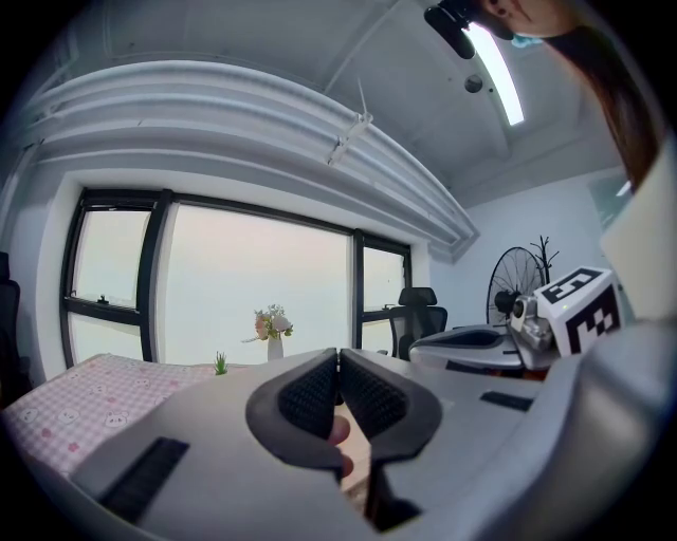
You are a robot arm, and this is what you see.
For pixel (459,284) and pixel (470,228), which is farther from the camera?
pixel (459,284)
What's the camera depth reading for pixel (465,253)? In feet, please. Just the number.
7.2
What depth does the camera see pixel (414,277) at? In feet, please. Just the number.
6.5
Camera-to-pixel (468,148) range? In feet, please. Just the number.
5.6
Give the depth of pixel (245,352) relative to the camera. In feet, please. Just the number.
3.3
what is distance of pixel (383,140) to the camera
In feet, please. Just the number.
2.6
